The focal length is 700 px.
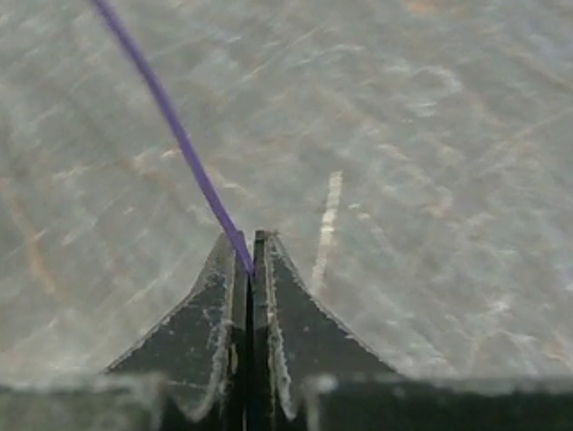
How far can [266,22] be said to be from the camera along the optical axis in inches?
15.81

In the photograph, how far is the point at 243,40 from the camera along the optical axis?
394 mm

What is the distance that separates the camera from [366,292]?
1.082ft

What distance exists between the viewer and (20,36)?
1.238 feet

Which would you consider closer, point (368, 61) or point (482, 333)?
point (482, 333)

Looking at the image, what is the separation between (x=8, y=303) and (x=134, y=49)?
0.511ft

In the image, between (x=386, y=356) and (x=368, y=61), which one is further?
(x=368, y=61)

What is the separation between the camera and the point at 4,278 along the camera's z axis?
0.313 metres

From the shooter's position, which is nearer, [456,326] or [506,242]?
[456,326]

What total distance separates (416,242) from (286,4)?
0.166 meters

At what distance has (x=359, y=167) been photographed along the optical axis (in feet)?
1.189

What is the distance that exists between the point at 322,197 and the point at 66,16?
0.593 feet

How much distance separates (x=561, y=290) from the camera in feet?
1.123

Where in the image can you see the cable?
(143, 68)

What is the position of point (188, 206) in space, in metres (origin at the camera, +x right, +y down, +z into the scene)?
(-0.048, -0.005, 0.340)

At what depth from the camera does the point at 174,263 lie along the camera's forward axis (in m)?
0.326

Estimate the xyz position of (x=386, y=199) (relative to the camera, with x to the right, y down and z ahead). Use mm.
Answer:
(50, -9, 355)

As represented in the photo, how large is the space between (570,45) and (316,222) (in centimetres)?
20.3
